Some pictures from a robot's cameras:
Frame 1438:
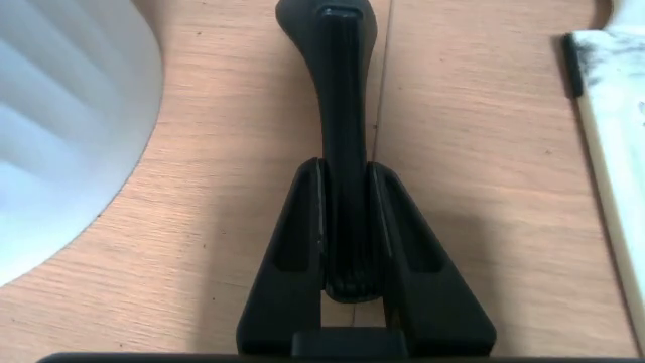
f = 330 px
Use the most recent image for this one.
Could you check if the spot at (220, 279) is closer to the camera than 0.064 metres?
No
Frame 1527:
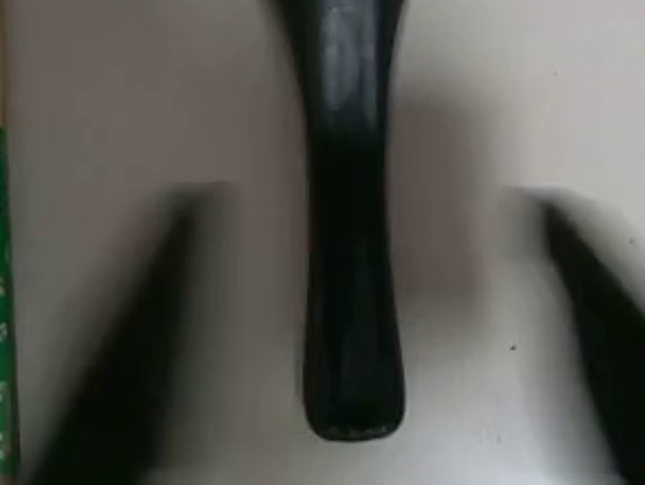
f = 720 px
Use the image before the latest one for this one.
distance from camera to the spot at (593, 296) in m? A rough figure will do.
0.14 metres
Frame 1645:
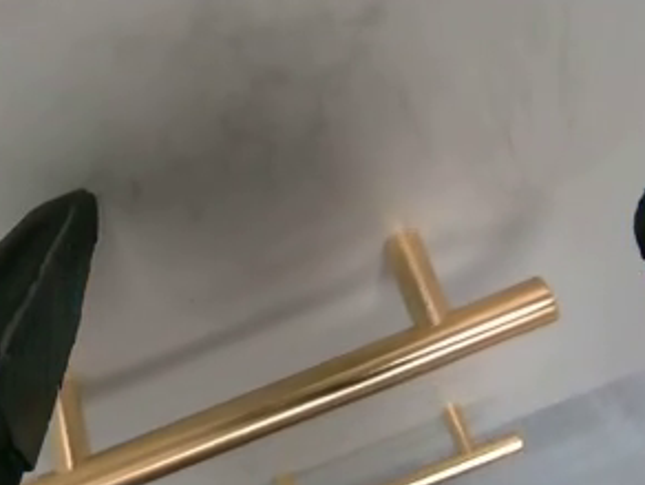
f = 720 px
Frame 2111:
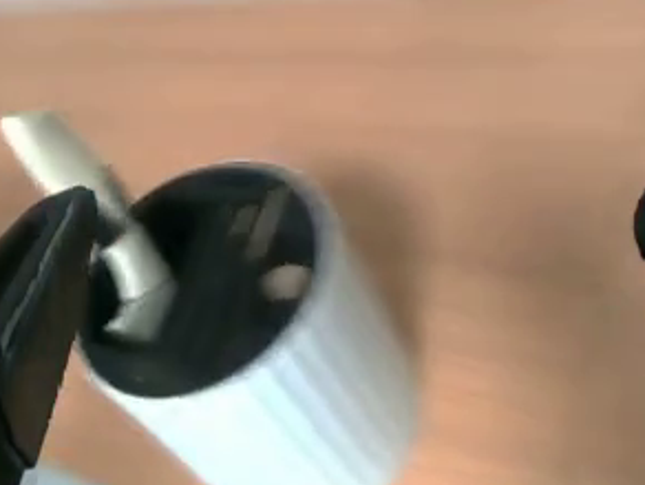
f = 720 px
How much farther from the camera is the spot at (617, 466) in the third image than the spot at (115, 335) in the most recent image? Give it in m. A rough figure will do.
0.20 metres
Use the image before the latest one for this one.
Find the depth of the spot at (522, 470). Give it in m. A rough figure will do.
0.60 metres
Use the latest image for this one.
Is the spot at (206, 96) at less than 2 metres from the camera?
Yes
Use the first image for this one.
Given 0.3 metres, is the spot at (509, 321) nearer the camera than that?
Yes
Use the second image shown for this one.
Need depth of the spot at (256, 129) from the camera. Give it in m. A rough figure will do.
0.16 metres
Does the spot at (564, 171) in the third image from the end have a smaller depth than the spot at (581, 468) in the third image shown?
Yes
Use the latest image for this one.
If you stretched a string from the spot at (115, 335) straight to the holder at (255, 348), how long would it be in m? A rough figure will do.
0.08 metres
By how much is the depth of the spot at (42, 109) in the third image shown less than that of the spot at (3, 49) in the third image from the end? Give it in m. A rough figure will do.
0.03 metres
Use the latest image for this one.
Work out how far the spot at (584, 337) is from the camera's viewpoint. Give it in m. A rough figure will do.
0.52 metres
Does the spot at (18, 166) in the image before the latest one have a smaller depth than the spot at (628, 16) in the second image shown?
Yes
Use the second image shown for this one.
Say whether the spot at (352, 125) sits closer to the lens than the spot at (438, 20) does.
Yes
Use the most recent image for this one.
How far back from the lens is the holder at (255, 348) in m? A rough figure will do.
0.35 metres
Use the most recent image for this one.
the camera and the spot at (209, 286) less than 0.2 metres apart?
No
